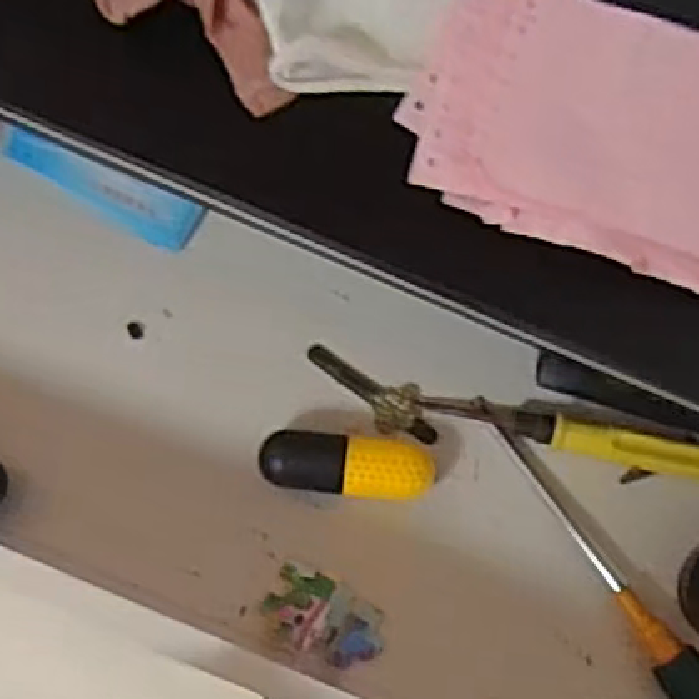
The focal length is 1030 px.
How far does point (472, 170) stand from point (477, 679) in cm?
25.9

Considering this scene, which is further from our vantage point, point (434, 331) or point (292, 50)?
point (434, 331)

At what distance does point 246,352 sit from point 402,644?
176 millimetres

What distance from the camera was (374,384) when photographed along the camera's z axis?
546 millimetres

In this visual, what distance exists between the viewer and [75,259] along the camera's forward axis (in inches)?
22.11

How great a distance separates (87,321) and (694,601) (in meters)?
0.35

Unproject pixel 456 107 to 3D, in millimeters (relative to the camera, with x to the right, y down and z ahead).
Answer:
(44, -98, 434)

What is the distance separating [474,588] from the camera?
0.53 m

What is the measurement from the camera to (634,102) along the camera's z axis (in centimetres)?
42.9

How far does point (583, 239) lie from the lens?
0.42m

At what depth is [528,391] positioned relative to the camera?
550mm

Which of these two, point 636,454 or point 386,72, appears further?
point 636,454

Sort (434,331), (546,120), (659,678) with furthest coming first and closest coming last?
(434,331) > (659,678) > (546,120)

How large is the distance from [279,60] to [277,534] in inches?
9.14

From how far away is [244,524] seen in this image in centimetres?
53.2

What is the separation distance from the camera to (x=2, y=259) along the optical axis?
56.0 centimetres

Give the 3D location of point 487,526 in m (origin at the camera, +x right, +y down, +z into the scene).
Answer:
(0.073, 0.094, 0.533)

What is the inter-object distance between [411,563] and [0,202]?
29.0cm

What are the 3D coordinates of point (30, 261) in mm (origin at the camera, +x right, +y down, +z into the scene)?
(-169, -45, 561)

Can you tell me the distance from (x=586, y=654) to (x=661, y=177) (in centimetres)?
24.4

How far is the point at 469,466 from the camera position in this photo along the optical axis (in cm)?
53.9

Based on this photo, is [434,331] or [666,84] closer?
[666,84]

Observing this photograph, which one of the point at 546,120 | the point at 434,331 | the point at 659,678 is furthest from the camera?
the point at 434,331
